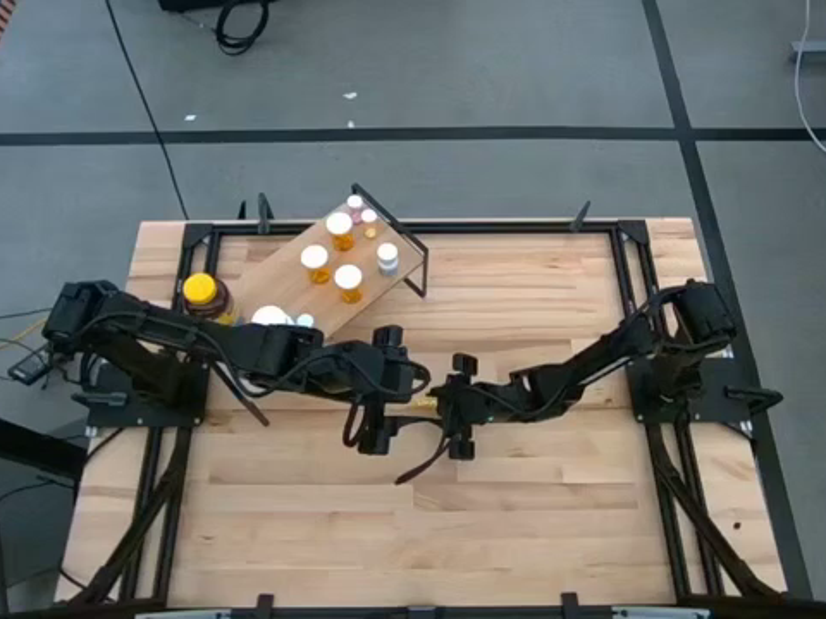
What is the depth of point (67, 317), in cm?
66.3
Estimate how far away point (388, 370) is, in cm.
71.0
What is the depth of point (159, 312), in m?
0.651
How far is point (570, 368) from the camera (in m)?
0.797
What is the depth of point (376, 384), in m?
0.715
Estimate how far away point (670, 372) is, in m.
0.891
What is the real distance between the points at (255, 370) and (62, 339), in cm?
23.1
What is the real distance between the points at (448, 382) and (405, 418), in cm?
19.8
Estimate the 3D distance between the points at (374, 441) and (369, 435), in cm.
1.3
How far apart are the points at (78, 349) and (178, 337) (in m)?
0.141
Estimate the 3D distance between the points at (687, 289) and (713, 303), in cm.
3.8
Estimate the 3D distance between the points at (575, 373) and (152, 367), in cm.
64.8
